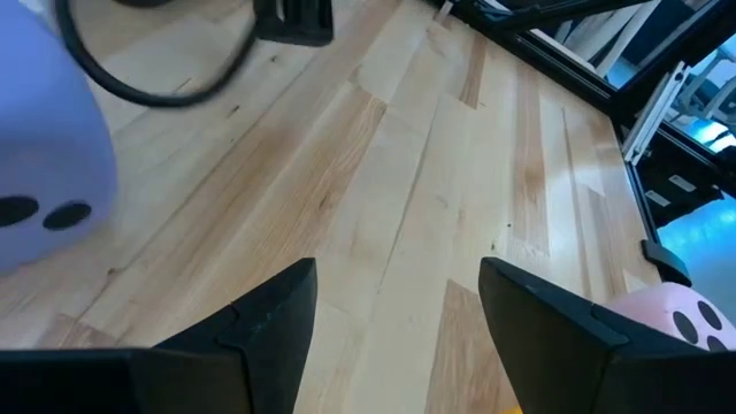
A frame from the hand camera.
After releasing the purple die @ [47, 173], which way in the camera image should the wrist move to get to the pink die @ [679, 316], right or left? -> right
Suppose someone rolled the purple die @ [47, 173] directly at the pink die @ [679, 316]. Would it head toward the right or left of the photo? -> right
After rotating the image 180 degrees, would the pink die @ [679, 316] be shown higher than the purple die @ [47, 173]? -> yes
